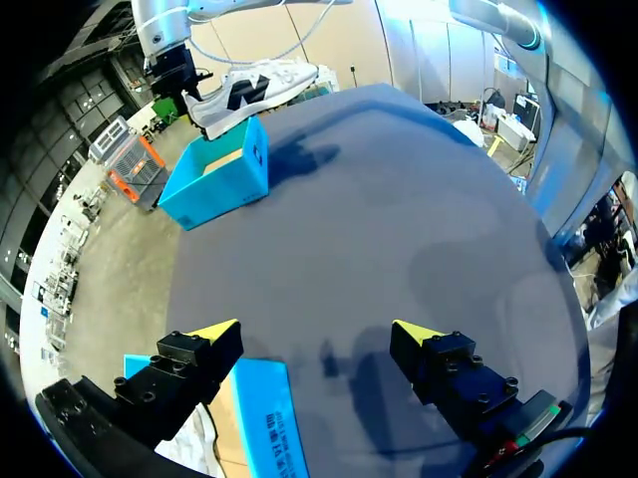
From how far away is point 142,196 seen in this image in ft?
7.295

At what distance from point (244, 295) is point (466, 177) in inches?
22.73

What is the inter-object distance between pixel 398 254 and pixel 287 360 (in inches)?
10.59

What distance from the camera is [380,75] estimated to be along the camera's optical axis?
5.147 ft

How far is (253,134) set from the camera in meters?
0.549

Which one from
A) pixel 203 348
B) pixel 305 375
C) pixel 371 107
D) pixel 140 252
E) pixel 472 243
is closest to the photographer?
pixel 203 348

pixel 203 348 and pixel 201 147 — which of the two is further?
pixel 201 147

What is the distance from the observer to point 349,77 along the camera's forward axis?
1.594 metres

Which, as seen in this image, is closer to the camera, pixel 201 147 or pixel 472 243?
pixel 472 243

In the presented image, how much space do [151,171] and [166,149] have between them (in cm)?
264.6

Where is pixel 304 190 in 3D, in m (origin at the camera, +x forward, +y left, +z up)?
(0.513, 0.032, 0.133)

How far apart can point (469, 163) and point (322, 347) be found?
1.833 ft

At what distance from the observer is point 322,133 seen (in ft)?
2.124

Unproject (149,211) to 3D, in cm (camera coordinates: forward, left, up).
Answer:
(254.3, 267.8, 51.7)

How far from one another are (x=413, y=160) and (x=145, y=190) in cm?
332.2

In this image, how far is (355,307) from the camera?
335mm

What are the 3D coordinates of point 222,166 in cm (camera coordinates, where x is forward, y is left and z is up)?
(43.4, 22.0, 18.0)

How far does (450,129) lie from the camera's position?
511mm

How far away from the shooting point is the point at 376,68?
4.923 ft

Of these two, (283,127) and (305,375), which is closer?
(305,375)

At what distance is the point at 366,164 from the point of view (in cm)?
50.7

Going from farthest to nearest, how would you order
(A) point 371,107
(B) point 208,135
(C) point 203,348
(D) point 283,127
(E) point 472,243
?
(D) point 283,127 > (A) point 371,107 > (B) point 208,135 > (E) point 472,243 > (C) point 203,348

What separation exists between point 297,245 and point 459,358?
0.385 metres
